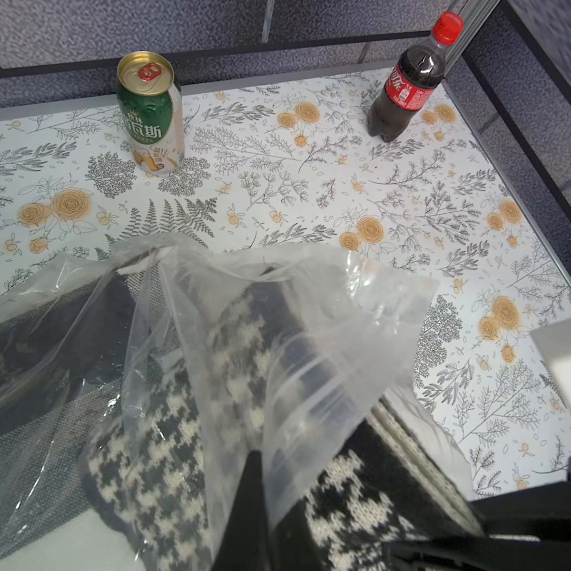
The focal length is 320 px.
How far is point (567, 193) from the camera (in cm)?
53.3
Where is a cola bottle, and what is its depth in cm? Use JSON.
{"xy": [412, 79], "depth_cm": 41.9}
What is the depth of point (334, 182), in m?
0.47
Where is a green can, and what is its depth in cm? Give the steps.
Position in the image: (150, 113)
Edge pixels: (123, 120), (182, 103)
Size in the image = √((182 - 123)² + (120 - 103)²) = 61 px
True size ≈ 6.3 cm
Depth = focal length × true size / size in the image = 320 × 6.3 / 61 = 33.0 cm
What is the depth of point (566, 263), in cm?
55.7
